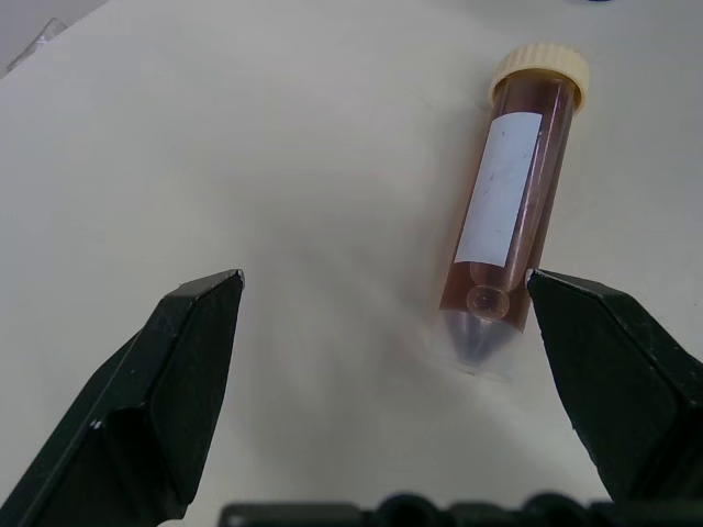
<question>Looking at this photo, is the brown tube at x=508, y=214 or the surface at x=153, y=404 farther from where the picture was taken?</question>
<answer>brown tube at x=508, y=214</answer>
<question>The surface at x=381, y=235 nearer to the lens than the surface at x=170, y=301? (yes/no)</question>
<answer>no</answer>
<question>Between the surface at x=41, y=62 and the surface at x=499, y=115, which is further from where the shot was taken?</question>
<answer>surface at x=41, y=62</answer>
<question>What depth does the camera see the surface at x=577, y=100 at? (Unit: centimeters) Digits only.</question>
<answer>15.1</answer>
